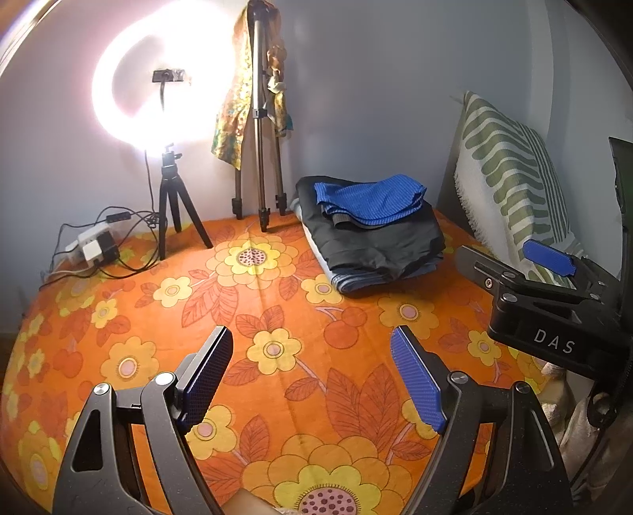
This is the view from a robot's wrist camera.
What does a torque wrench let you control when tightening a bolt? The tightening torque applied
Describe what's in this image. Black gripper fingers with blue pads reach over an orange flowered cloth that holds a lit ring light on a tripod, a taller tripod draped with fabric, a stack of folded cloth and a striped pillow, with another robot arm on the right.
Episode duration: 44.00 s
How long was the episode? The episode lasted 44.00 s.
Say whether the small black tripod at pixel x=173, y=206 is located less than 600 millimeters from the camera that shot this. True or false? true
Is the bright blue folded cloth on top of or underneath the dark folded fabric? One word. Top
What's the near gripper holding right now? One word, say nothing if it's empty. Nothing
